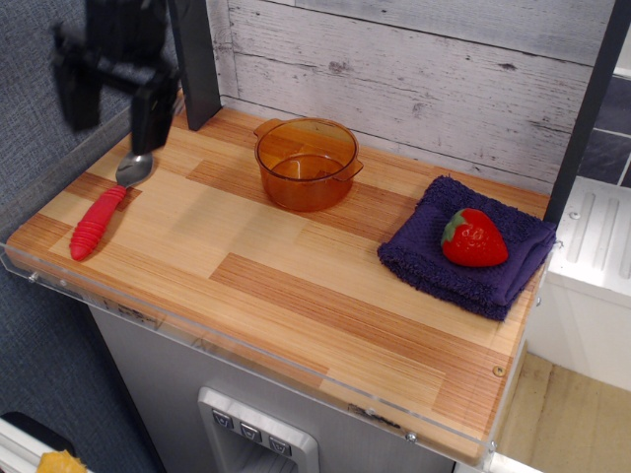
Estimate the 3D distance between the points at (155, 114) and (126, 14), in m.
0.061
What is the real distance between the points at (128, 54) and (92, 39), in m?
0.023
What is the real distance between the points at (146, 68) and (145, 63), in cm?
0.4
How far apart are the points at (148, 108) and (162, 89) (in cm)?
1.6
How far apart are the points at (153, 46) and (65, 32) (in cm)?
5.7
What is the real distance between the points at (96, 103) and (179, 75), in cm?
9.1
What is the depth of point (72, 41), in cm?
38.1
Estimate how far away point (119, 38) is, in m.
0.362
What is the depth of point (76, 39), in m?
0.380
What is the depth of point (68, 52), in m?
0.392
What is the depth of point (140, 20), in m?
0.371
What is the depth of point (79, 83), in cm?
40.1
